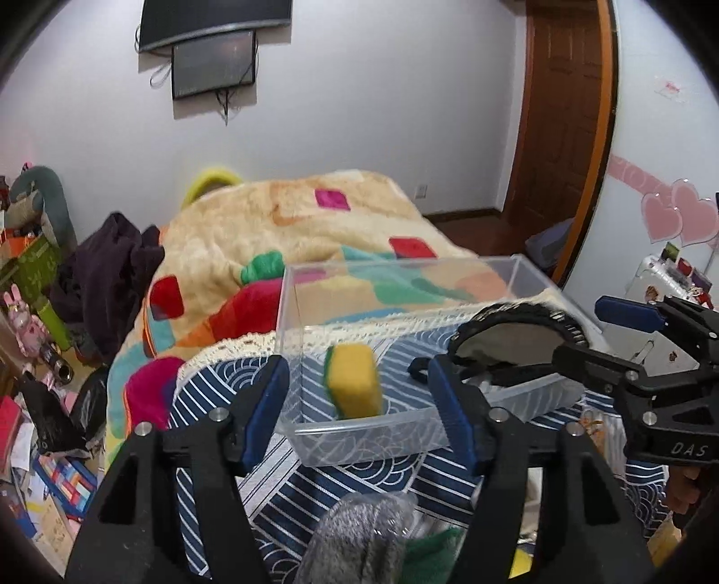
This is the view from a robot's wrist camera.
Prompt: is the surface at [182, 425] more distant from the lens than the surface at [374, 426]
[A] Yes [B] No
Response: A

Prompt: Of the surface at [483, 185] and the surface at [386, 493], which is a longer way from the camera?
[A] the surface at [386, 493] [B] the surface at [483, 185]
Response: B

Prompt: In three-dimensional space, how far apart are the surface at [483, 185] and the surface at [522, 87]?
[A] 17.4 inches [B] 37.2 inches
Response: B

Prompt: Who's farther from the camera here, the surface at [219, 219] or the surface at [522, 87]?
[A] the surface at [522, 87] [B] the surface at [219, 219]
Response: A

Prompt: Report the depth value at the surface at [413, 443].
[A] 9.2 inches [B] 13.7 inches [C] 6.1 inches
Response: C

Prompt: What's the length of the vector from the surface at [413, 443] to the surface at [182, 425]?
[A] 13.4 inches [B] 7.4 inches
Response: B

